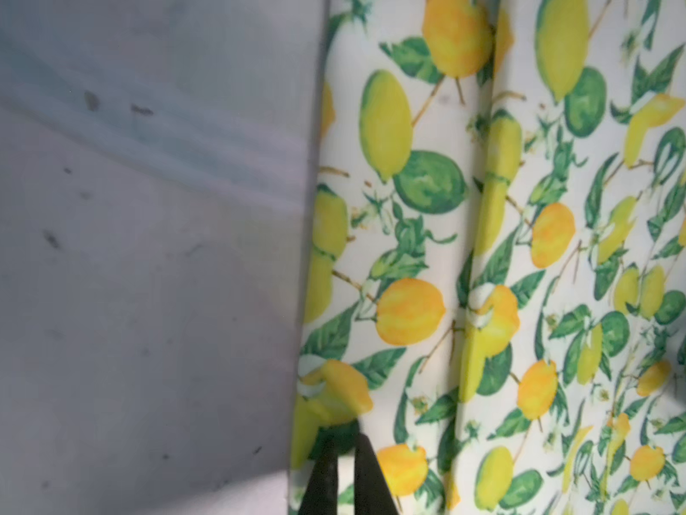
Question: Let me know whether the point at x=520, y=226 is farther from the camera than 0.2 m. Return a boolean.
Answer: False

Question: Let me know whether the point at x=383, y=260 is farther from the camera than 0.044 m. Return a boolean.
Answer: True

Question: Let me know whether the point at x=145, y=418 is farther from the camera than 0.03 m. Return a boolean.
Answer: True

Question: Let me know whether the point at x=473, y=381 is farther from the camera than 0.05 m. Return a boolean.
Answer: True

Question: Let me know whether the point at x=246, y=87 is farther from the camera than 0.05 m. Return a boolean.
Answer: True

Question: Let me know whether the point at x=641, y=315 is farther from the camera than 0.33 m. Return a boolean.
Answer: False

